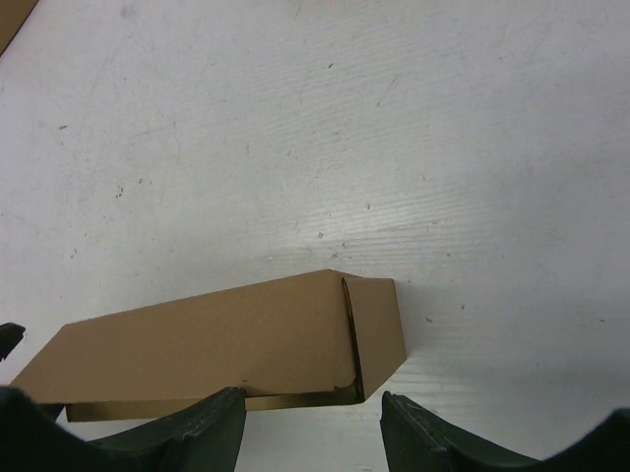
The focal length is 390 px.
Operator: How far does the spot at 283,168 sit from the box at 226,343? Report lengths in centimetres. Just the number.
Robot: 15.4
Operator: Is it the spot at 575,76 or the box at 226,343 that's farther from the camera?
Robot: spot at 575,76
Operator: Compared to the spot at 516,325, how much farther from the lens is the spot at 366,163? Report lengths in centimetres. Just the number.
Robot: 4.3
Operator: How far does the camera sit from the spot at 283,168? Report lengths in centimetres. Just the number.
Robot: 27.6
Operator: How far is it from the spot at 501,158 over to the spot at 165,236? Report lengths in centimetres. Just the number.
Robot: 25.0
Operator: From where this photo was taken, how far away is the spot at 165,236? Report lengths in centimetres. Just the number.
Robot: 31.4
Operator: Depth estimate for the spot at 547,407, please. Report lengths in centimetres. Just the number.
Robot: 19.9
